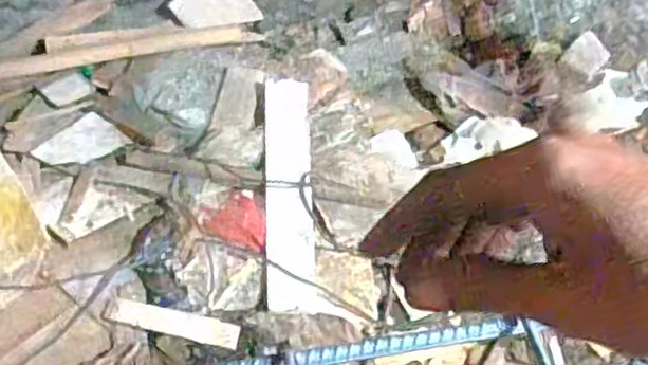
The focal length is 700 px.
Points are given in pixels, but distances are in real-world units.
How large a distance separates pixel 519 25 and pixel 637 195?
186.6 cm

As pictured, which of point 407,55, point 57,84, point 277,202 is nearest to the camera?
point 277,202

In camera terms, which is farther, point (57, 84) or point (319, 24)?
point (319, 24)

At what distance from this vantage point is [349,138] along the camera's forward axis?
1.672 m

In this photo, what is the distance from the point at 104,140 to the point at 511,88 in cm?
99.3

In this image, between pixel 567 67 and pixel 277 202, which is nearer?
pixel 277 202

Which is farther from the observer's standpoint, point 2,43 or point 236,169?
point 2,43

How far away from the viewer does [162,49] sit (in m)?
1.799

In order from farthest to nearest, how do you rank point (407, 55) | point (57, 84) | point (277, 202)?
point (407, 55) > point (57, 84) > point (277, 202)

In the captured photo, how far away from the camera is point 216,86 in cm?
170.9

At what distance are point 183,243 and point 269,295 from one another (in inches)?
7.96

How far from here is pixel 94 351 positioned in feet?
4.278

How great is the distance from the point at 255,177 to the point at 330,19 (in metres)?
0.718

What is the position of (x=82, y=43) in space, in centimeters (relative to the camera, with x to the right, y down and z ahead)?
(-62.1, -35.6, 178.5)

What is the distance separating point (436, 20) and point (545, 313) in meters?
1.799

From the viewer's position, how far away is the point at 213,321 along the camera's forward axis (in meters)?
1.345

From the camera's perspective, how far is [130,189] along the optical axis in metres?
1.497

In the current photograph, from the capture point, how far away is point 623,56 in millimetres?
1916

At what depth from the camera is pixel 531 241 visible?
0.883 ft

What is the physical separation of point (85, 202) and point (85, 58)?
504mm

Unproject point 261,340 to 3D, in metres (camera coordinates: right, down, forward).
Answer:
(-0.121, 0.304, 1.345)

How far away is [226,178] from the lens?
1.533 metres

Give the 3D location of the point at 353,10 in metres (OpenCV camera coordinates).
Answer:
(0.084, -0.495, 2.032)
